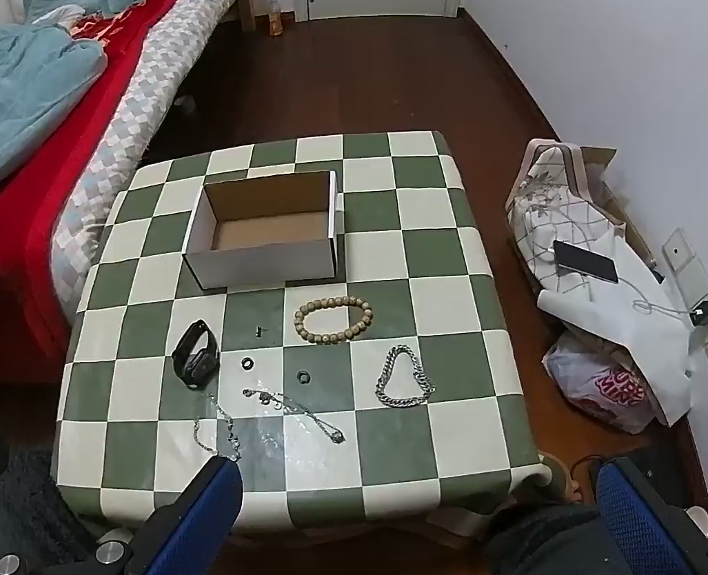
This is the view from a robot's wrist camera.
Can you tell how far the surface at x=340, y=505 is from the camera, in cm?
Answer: 36.8 centimeters
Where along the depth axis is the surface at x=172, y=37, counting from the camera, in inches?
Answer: 40.8 inches
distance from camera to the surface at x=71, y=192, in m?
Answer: 0.624 meters
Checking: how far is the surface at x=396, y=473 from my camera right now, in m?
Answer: 0.381 meters
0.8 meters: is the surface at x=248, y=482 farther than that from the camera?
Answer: no
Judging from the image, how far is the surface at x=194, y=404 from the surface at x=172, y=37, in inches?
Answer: 44.8 inches
